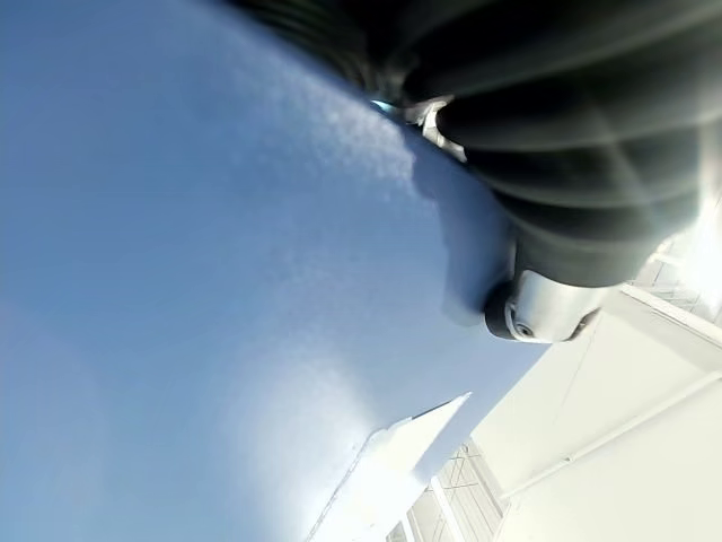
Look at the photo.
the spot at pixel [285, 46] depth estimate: 47 mm
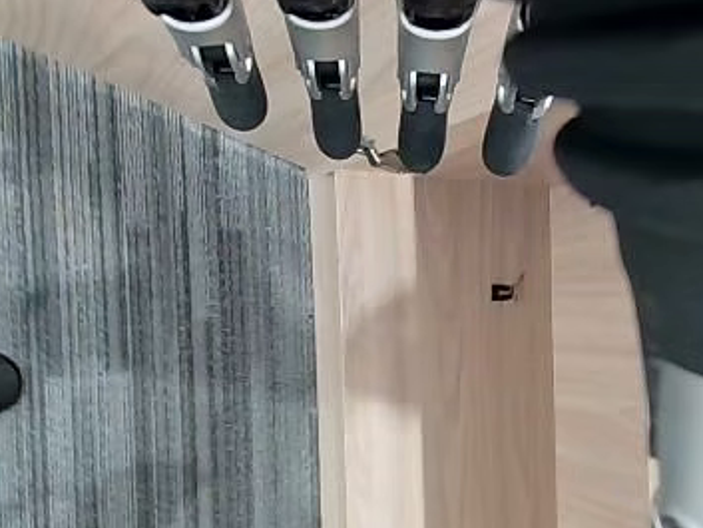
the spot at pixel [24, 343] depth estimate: 569 mm
